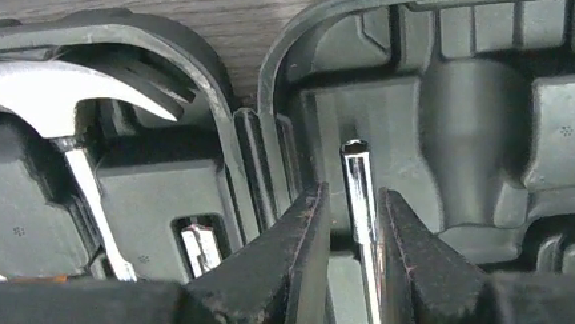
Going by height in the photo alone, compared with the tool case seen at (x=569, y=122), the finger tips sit lower.
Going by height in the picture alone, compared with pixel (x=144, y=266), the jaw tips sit higher.
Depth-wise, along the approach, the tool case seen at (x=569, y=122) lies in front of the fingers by 18 mm.
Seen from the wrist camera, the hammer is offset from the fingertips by 82 mm left.
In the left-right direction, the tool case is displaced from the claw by 63 mm right.
